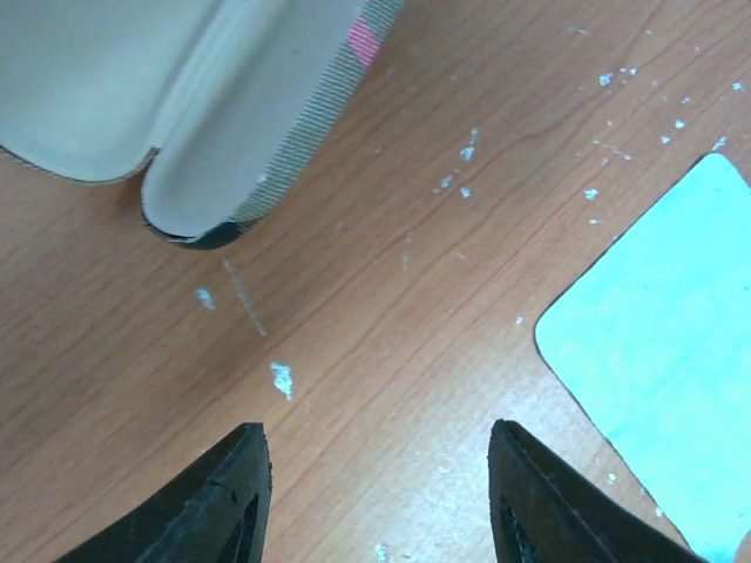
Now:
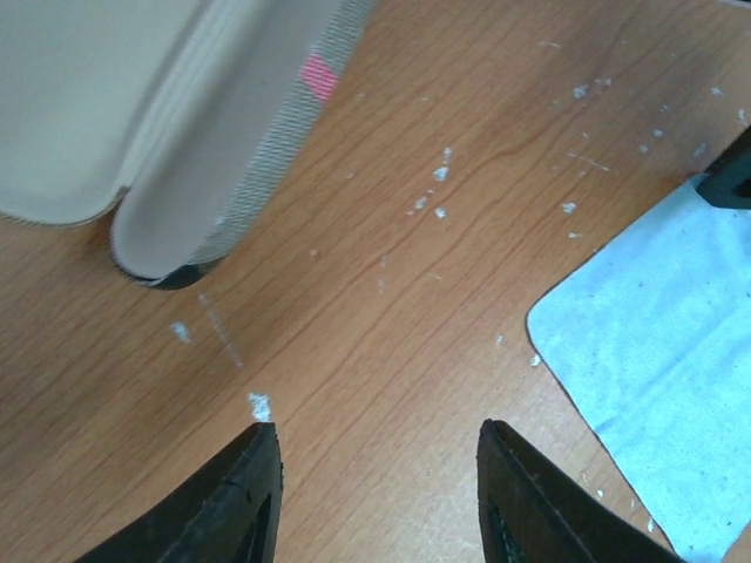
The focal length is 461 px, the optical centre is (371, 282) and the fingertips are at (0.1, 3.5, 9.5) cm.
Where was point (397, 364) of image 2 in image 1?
[418, 340]
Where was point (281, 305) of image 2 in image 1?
[306, 276]
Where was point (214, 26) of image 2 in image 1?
out of view
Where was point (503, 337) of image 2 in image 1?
[523, 318]
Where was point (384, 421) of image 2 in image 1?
[404, 397]
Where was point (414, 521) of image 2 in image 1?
[431, 497]
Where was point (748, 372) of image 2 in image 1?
out of view
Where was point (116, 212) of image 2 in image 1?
[147, 172]
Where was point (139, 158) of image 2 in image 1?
[170, 120]
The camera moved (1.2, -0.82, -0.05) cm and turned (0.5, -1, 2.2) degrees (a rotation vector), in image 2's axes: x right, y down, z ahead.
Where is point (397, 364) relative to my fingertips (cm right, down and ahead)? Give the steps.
Same point in image 1: (418, 340)
Lens distortion: small
With the camera's turn undone = (418, 340) rotated by (-0.5, 1, -2.2) degrees = (428, 342)
Shift in x = 428 − 397 = 31 px
Pixels from centre = 428 − 371 = 57 px
Depth = (focal length × move right − pixels from centre × move ahead) ÷ shift = (461 × 1.2 − 57 × (-0.05)) ÷ 31 = (553.2 − (-2.85)) ÷ 31 = 556.05 ÷ 31 = 17.9 cm
Right of the camera = (x − centre x) × depth ÷ focal length = (397 − 371) × 17.9 ÷ 461 = 1.0 cm
Down from the camera = (y − centre y) × depth ÷ focal length = (364 − 282) × 17.9 ÷ 461 = 3.2 cm
From the fingertips = (right, down, depth) − fingertips = (1.0, 3.2, 17.9) − (0.1, 3.5, 9.5) = (0.9, -0.3, 8.4) cm
Between the fingers? no
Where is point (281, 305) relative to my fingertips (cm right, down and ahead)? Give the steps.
Same point in image 1: (306, 276)
Lens distortion: small
With the camera's turn undone = (306, 276) rotated by (-0.5, 1, -2.2) degrees = (314, 282)
Shift in x = 314 − 281 = 33 px
Pixels from centre = 314 − 371 = -57 px
Depth = (focal length × move right − pixels from centre × move ahead) ÷ shift = (461 × 1.2 − (-57) × (-0.05)) ÷ 33 = (553.2 − 2.85) ÷ 33 = 550.35 ÷ 33 = 16.7 cm
Right of the camera = (x − centre x) × depth ÷ focal length = (281 − 371) × 16.7 ÷ 461 = -3.3 cm
Down from the camera = (y − centre y) × depth ÷ focal length = (305 − 282) × 16.7 ÷ 461 = 0.8 cm
From the fingertips = (right, down, depth) − fingertips = (-3.3, 0.8, 16.7) − (0.1, 3.5, 9.5) = (-3.4, -2.7, 7.2) cm
Between the fingers? no
